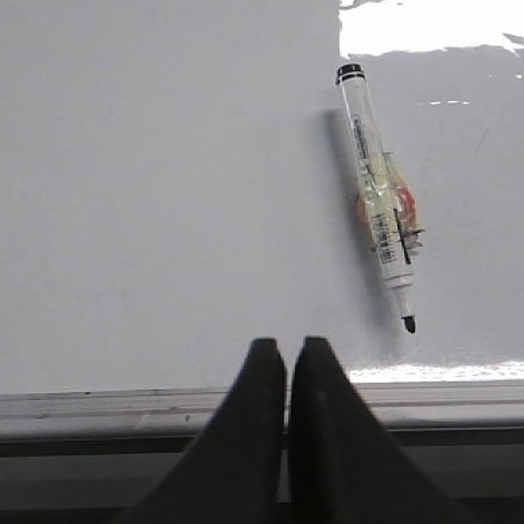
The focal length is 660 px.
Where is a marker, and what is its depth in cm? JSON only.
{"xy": [385, 202], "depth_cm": 31.8}
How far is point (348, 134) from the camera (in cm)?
35.5
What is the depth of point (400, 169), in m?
0.35
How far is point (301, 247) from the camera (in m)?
0.34
